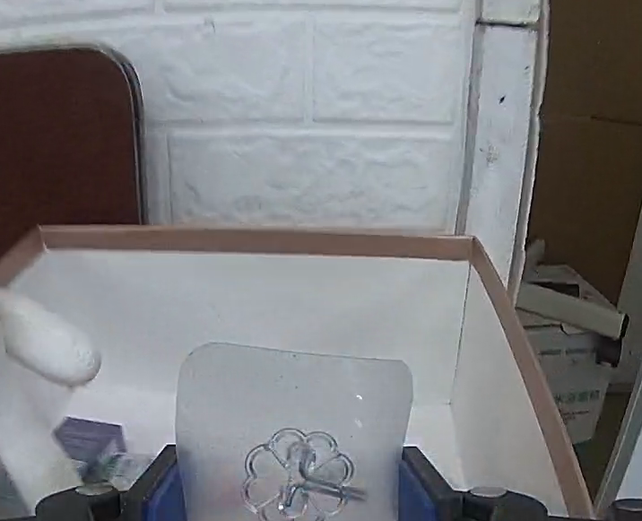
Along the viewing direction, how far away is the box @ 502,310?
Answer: Approx. 0.305 meters
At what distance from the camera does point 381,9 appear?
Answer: Approx. 0.398 meters
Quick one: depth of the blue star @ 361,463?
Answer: No blue star visible
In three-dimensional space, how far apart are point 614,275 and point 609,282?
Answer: Approx. 0.020 meters
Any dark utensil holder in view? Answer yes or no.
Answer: No
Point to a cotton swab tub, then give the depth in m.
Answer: No cotton swab tub in this image
